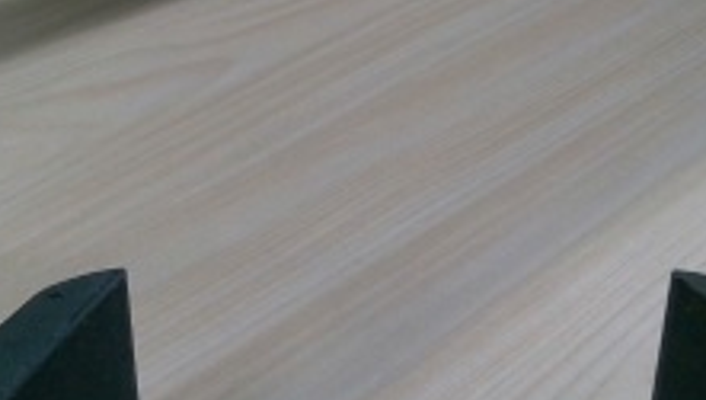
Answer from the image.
Input: need distance the spot at x=285, y=30 to the pale wooden desk seen at x=426, y=145
Output: 7.5 cm
Input: The pale wooden desk seen at x=426, y=145 — depth?
Output: 20.6 cm
Input: Looking at this photo, what's the depth of the spot at x=55, y=232?
Output: 17.7 cm
Input: Is distance camera to the spot at x=448, y=116 smaller than 50 cm?
Output: yep
Input: What's the z-distance of the spot at x=368, y=20 from the camera?
Output: 25.4 cm
Input: I need to know which is nearer the camera, the spot at x=151, y=88 or the spot at x=611, y=24.
Output: the spot at x=151, y=88
Input: How far apart, point to point, are the spot at x=151, y=88 and the spot at x=611, y=24?
Output: 16.4 cm
Input: What's the distance to the spot at x=158, y=88 from the camera position?
Output: 22.1 cm
